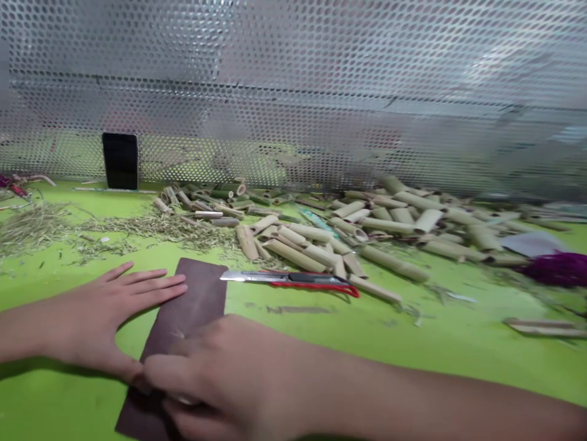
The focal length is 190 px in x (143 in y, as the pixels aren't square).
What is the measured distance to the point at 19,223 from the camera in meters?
0.15

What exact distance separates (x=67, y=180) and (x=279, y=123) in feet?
1.83

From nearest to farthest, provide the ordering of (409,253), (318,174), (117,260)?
(117,260) < (409,253) < (318,174)

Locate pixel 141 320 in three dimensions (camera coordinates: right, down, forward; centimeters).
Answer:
(-15.1, 15.7, 17.7)

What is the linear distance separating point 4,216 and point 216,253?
0.40 metres

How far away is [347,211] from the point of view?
1.848ft

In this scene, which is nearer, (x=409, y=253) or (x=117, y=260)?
(x=117, y=260)

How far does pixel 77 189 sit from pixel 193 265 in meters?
0.37

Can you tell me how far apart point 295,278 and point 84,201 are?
0.44 metres

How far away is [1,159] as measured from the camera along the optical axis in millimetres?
277

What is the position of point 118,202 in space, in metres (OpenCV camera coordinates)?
(-0.339, -0.054, 0.313)

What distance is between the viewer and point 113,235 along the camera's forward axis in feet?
0.79

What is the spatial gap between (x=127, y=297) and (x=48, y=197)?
0.37 m

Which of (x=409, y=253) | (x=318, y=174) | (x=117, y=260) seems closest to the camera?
(x=117, y=260)

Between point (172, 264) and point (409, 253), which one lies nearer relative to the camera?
point (172, 264)

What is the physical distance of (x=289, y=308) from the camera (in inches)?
11.72

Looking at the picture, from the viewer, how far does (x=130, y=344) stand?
15.4 centimetres

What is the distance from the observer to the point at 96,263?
192 mm

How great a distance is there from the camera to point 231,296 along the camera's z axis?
10.54 inches

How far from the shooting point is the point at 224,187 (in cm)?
47.7

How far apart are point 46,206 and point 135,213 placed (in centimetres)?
18.1

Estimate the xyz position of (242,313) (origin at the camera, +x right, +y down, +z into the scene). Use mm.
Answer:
(-55, 155, 257)

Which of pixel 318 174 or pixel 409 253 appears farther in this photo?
pixel 318 174
